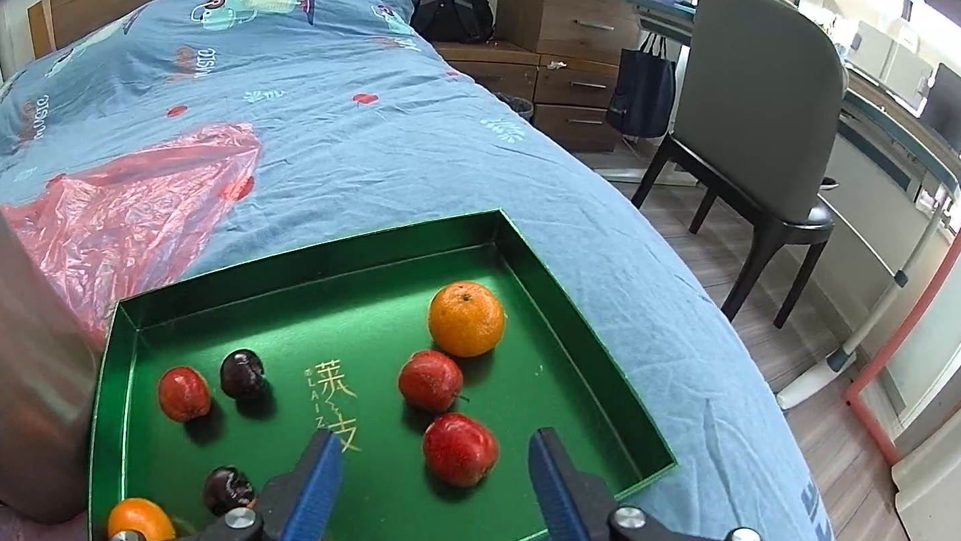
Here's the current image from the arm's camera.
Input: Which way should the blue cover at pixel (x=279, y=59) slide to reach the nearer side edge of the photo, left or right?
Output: left
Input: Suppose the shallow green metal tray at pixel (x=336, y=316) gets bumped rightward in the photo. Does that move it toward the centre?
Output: yes
